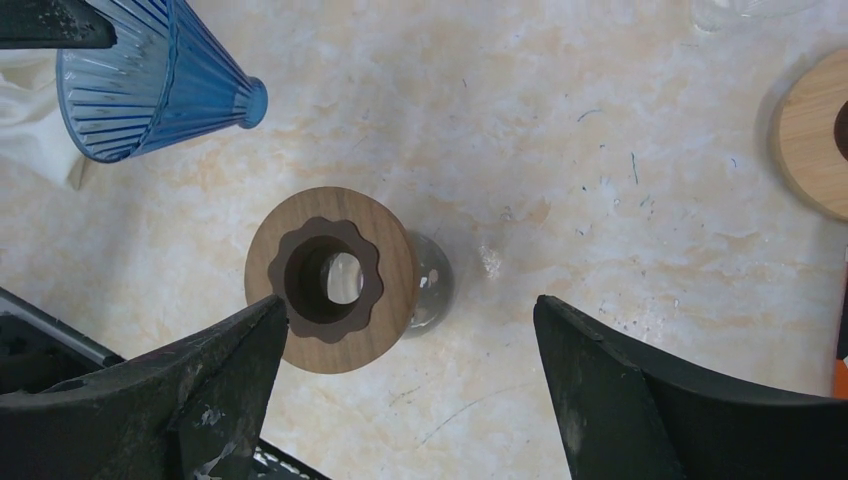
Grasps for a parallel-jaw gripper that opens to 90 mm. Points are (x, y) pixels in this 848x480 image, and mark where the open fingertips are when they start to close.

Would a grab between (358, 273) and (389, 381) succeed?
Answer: Yes

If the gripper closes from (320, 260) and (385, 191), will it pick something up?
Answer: No

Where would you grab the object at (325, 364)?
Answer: [[352, 178], [352, 275]]

